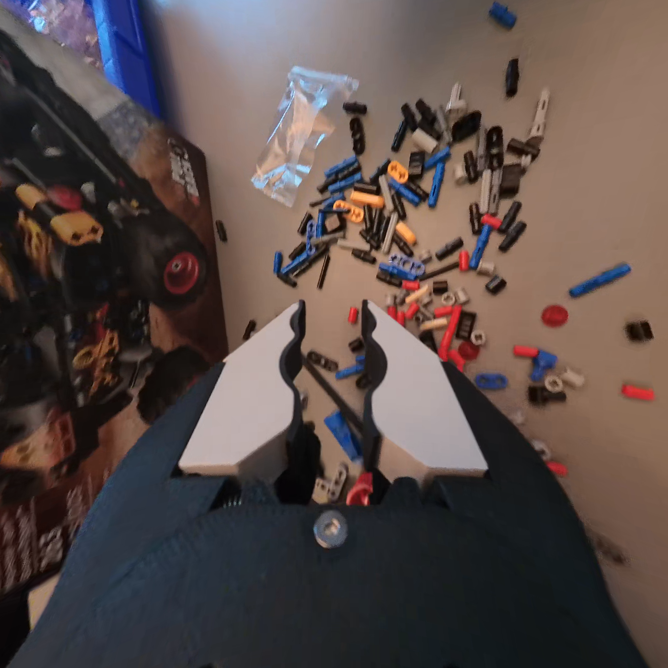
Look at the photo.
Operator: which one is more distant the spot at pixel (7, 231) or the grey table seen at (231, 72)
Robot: grey table seen at (231, 72)
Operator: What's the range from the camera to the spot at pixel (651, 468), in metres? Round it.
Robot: 0.13
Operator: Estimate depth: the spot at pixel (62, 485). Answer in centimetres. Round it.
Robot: 13
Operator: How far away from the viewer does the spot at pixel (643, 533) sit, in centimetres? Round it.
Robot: 13
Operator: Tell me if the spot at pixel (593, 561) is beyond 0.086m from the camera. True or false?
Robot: false
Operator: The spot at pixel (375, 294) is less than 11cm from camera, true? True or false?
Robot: false
